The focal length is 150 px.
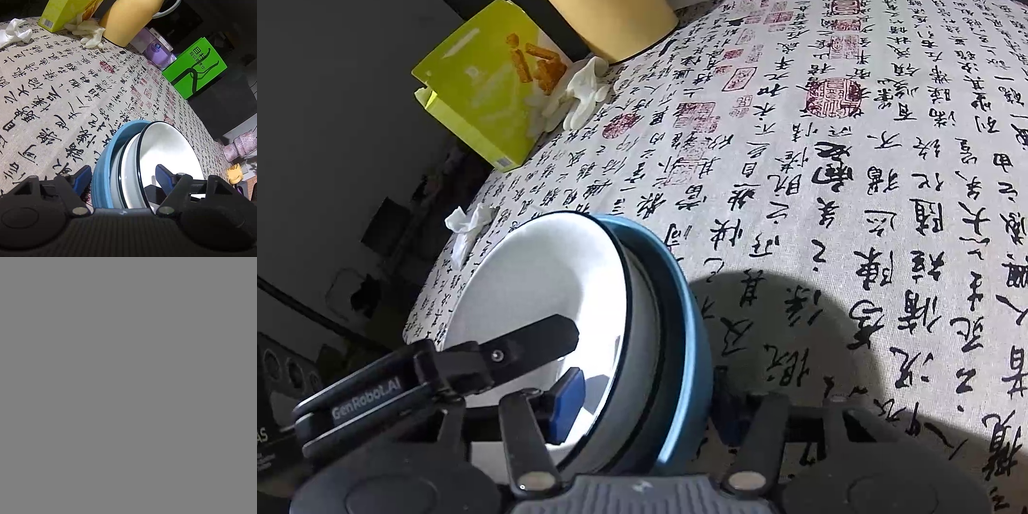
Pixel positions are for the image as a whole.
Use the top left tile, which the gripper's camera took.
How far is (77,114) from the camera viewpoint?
19.8cm

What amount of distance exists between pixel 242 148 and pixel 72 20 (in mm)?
1009

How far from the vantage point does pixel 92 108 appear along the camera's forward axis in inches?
8.65

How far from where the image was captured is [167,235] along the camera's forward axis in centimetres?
4.3

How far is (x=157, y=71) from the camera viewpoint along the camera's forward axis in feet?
1.882

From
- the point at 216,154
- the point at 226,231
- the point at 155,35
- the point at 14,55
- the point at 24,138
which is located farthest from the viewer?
the point at 216,154

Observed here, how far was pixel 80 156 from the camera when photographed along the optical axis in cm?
16.8

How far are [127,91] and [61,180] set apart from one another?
269 mm

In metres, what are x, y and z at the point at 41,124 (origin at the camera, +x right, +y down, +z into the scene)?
(-0.101, -0.005, 0.153)

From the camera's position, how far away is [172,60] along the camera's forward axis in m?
0.607

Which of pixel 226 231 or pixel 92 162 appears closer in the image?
pixel 226 231

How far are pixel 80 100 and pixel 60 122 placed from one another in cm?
5.7

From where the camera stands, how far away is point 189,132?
0.473 meters

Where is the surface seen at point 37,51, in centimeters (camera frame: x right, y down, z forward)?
(-16.0, -13.7, 19.9)

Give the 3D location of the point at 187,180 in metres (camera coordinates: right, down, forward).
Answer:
(0.041, 0.036, 0.094)

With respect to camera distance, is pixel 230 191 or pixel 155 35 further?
pixel 155 35

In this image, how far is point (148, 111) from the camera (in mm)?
348

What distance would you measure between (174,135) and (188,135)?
0.315 metres

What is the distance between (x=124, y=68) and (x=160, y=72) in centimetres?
30.1

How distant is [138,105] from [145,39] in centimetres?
42.0

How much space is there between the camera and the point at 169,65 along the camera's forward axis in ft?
2.030

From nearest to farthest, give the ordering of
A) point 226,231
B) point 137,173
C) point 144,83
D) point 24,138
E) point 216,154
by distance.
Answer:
point 226,231 < point 137,173 < point 24,138 < point 144,83 < point 216,154
